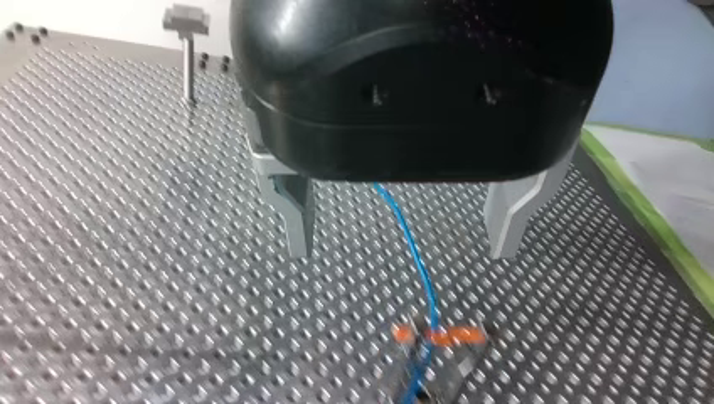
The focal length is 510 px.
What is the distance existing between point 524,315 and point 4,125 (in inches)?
21.13

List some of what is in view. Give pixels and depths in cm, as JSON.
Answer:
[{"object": "orange-tipped clip", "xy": [440, 335], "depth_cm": 41.2}]

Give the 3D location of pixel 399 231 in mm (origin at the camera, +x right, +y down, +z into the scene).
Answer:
(39, 18, 513)

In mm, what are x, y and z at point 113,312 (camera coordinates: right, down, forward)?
(-176, 70, 366)

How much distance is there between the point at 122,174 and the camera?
1.616 ft

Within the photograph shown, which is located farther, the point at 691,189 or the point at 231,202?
the point at 691,189

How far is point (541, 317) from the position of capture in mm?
457

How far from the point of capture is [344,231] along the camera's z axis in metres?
0.49

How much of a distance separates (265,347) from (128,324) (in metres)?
0.10

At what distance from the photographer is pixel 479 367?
39.5cm

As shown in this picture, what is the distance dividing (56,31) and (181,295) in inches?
21.26

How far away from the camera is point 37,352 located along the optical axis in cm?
32.9

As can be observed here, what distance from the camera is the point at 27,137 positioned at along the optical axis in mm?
508

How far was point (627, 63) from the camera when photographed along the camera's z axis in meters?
0.97

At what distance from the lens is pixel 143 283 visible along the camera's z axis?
0.39 meters

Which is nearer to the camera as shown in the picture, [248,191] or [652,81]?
[248,191]

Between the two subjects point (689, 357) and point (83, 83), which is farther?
point (83, 83)

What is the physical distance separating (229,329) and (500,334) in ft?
0.72
